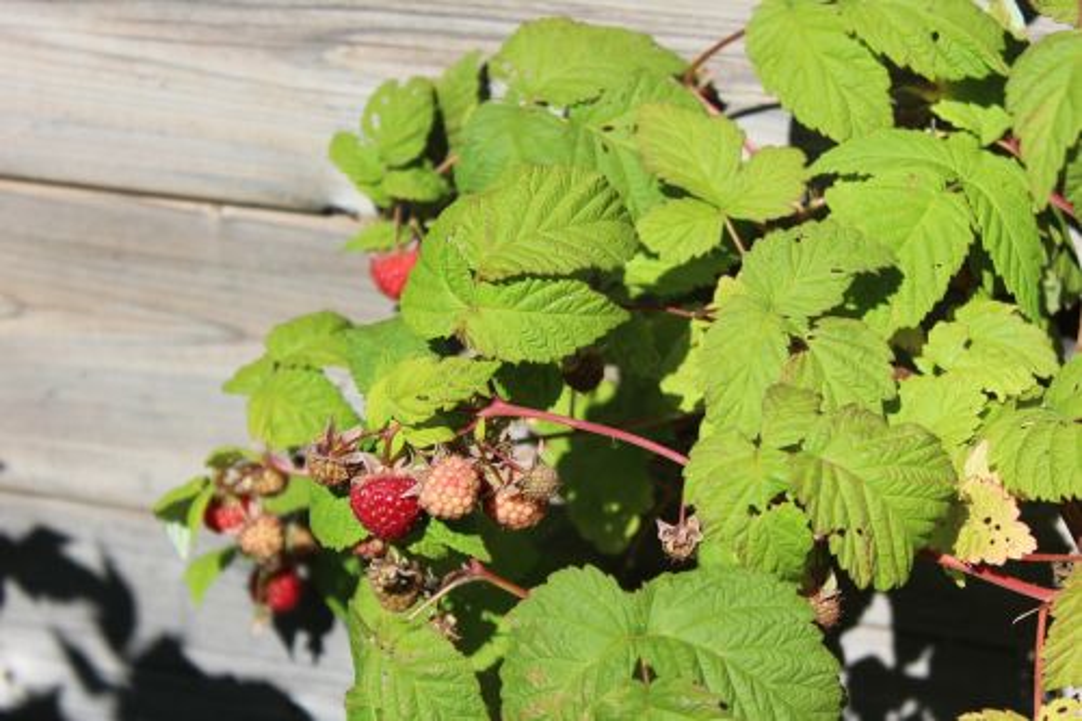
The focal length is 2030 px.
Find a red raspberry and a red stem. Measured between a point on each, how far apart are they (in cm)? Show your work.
Red raspberry: at (386, 505), depth ~ 52.2 cm
Red stem: at (581, 425), depth ~ 53.9 cm
Offset in the image plane ~ 5.4 cm
Depth offset = 53.9 - 52.2 = 1.7 cm
Straight-line distance = sqrt(offset in the image plane**2 + depth offset**2) = sqrt(5.4**2 + 1.7**2) = 5.7 cm
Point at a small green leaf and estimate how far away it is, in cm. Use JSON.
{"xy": [574, 59], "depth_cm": 61.4}
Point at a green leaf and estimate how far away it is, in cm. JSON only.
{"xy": [977, 187], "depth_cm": 56.3}
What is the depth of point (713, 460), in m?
0.518
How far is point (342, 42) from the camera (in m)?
0.667
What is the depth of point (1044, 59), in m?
0.543
